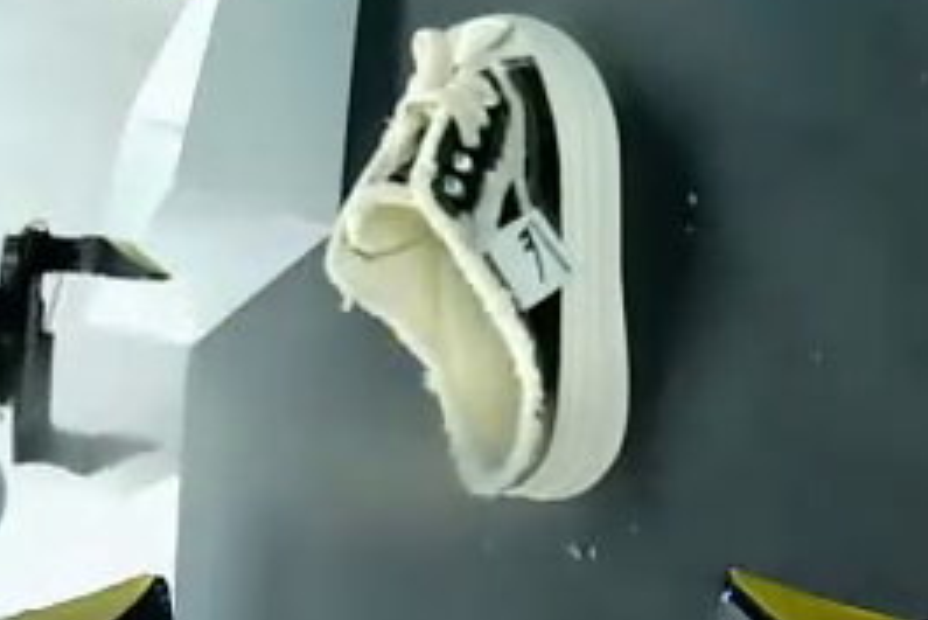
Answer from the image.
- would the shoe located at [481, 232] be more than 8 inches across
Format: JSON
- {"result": false}
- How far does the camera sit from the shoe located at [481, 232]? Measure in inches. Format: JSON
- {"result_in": 12.0}
